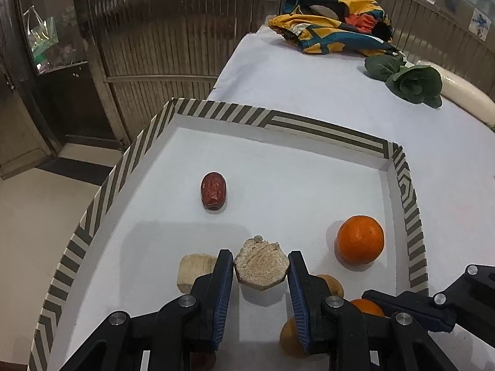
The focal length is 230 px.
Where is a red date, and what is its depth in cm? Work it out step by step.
Location: (213, 191)
Opposite edges: (213, 172), (213, 211)
Apparent size = 211 - 172 = 39 px
Real size ≈ 2.9 cm
Distance from the camera = focal length * real size / apparent size = 230 * 2.9 / 39 = 17.1 cm
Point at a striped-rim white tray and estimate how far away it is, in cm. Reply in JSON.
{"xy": [411, 221], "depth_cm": 14.8}
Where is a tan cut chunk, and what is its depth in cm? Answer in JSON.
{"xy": [261, 267], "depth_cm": 11.3}
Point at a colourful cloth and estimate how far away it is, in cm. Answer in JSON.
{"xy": [334, 28], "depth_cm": 34.3}
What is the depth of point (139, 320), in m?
0.07
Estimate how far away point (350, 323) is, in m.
0.07
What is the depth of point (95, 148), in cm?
127.7
